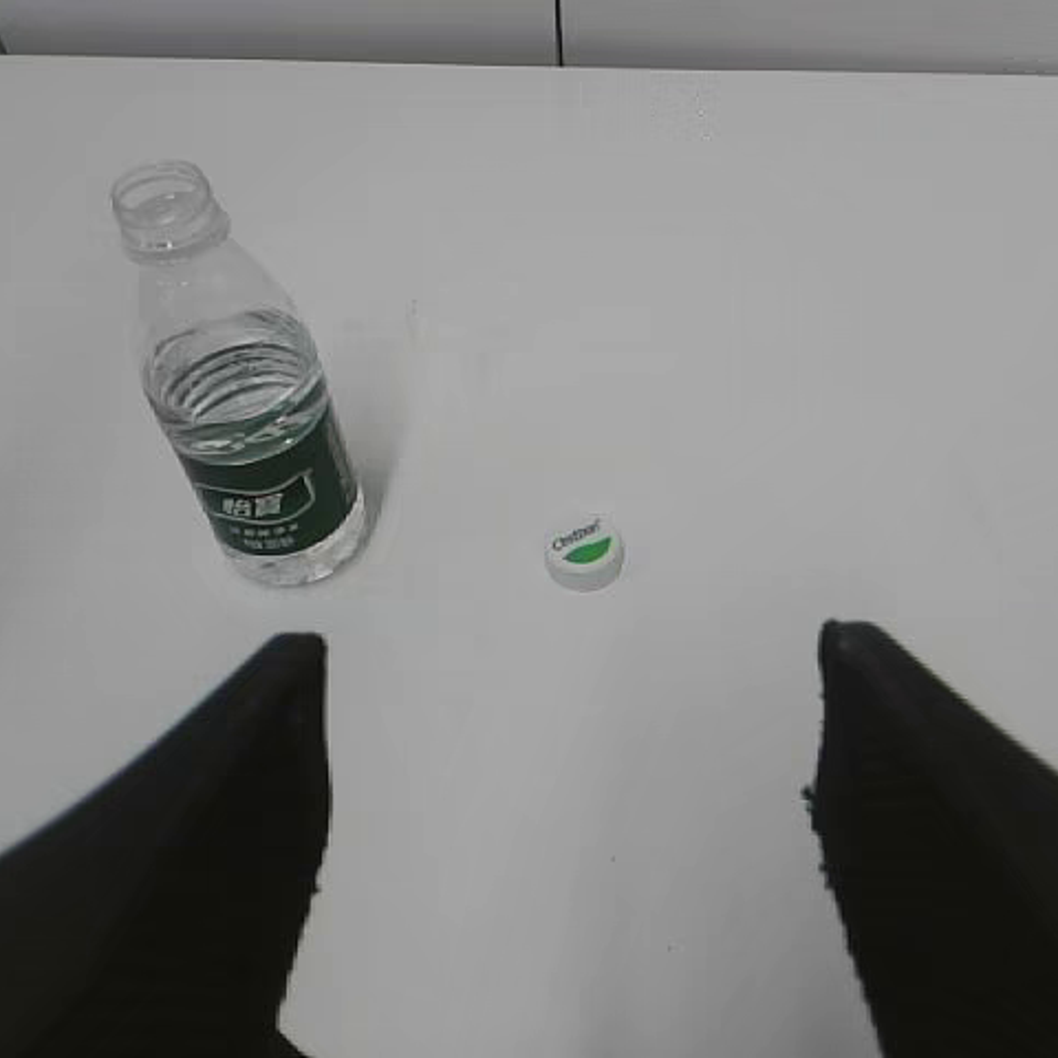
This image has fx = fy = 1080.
If the photo is revealed on screen with an upward wipe, which of the bottle @ (230, 364) or the white cap @ (587, 545) shows up first? Answer: the white cap
Does nudging the white cap @ (587, 545) toward the left edge of the picture mean closing in on the bottle @ (230, 364) sideways? Answer: yes
If I tell a helper to swap the bottle @ (230, 364) with the white cap @ (587, 545), in which direction would they carry the white cap @ (587, 545) across the image, right or left? Answer: left
If both sat the same distance from one lamp, which of the white cap @ (587, 545) or the bottle @ (230, 364) would cast the smaller shadow? Answer: the white cap
Which would take more wrapping paper to cover completely, the white cap @ (587, 545) or the bottle @ (230, 364)? Answer: the bottle
